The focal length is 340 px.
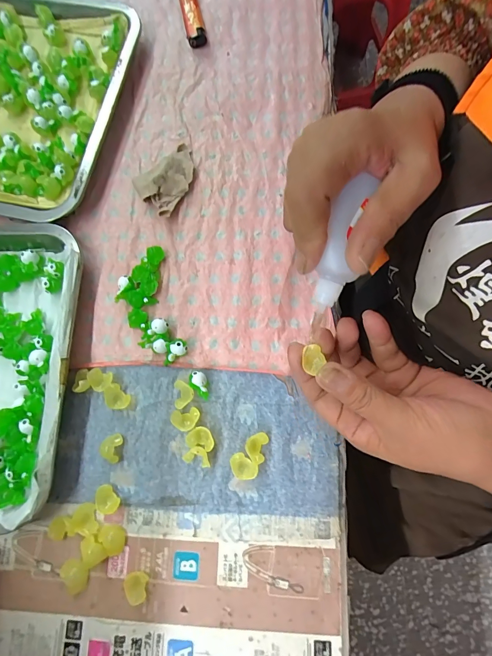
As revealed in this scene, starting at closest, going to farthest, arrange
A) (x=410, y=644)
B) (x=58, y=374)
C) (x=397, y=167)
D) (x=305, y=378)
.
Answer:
(x=397, y=167)
(x=305, y=378)
(x=58, y=374)
(x=410, y=644)

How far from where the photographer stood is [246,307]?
1.027 ft

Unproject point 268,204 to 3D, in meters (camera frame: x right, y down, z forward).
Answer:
(0.022, -0.120, 0.330)

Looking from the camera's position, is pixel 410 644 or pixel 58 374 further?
pixel 410 644

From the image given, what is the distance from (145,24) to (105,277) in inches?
11.22

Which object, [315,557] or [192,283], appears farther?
[192,283]

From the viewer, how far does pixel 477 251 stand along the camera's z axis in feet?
0.748

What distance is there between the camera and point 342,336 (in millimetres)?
242

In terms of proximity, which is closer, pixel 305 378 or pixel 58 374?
pixel 305 378

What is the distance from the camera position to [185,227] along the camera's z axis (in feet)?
1.087

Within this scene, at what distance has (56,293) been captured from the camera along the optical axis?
0.321m

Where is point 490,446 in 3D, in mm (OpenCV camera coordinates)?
(145, 70, 201)

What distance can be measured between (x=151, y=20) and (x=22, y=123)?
18.0 cm

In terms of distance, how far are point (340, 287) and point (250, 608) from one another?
0.821ft

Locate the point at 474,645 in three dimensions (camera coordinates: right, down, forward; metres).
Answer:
(0.579, 0.808, 0.861)

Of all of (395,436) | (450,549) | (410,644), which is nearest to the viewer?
(395,436)

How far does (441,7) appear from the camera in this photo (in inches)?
9.57

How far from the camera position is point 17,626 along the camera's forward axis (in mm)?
268

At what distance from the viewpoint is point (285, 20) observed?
36.6cm

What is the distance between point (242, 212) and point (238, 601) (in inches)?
13.02

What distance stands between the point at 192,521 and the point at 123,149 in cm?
36.2

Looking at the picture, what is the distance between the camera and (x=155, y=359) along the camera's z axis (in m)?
0.301

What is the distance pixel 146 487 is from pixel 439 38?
1.360 ft
